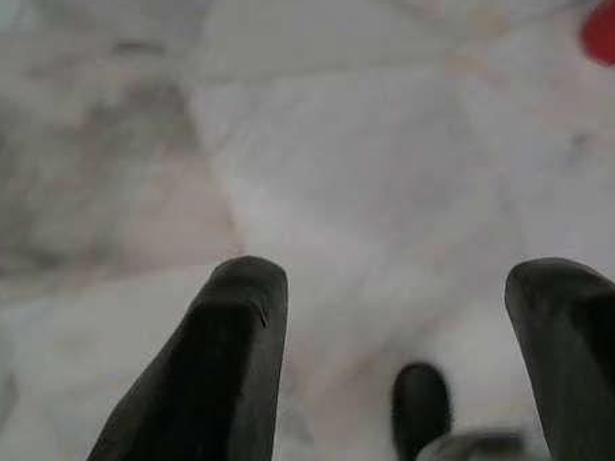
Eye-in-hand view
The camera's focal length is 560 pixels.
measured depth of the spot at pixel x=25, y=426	683 mm
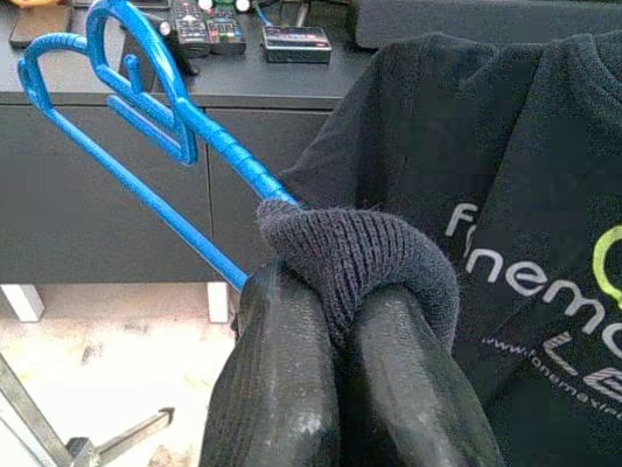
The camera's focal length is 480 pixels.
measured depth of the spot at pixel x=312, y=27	724 mm
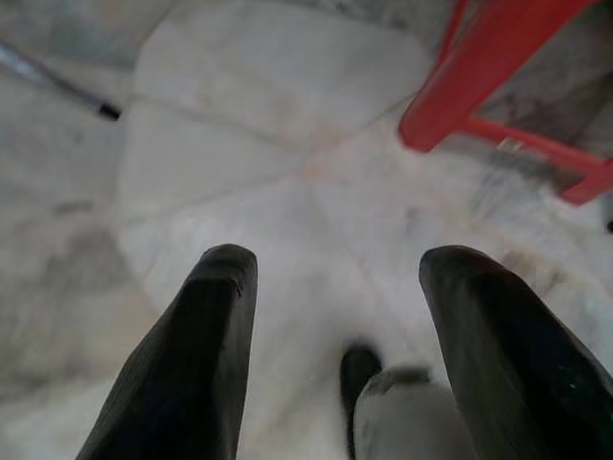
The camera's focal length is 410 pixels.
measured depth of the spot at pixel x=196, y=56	783 mm
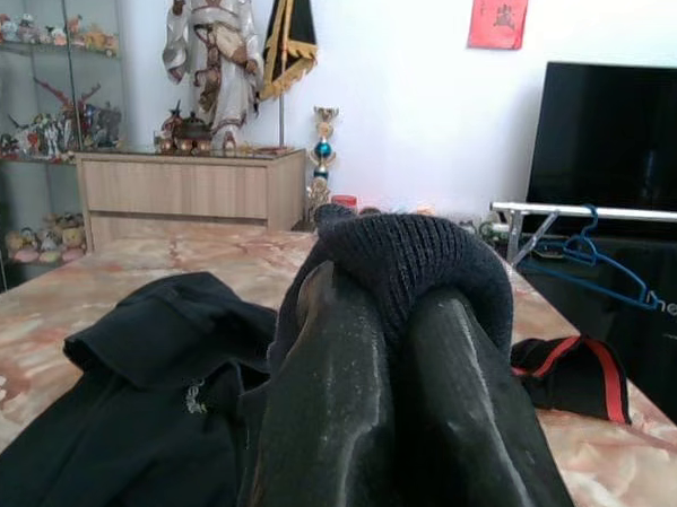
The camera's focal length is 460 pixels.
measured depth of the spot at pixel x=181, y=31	1460 mm
